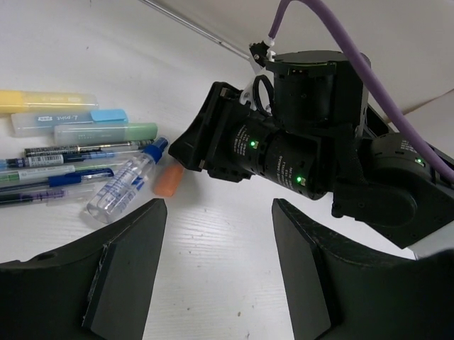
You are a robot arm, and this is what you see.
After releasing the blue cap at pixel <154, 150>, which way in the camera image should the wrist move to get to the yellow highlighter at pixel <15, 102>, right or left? Left
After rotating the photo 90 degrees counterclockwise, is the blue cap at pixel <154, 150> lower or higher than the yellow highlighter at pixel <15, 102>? Higher
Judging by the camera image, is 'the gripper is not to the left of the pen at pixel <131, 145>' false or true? True
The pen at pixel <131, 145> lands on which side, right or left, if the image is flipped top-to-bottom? Left
